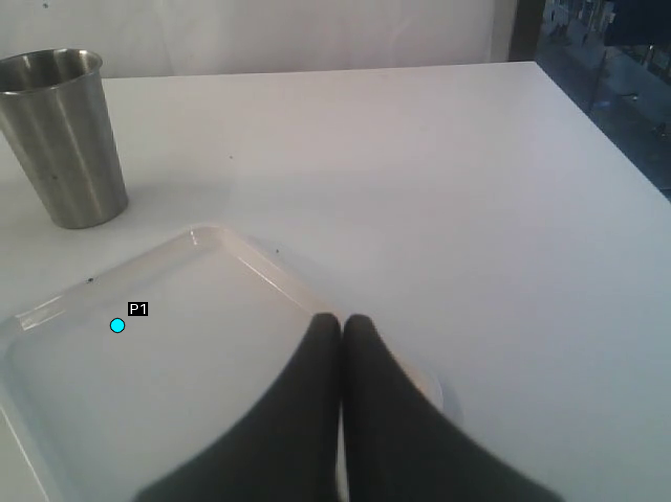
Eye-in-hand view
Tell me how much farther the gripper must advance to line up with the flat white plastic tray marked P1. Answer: 20 cm
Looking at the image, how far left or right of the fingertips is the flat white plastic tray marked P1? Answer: left 14 cm
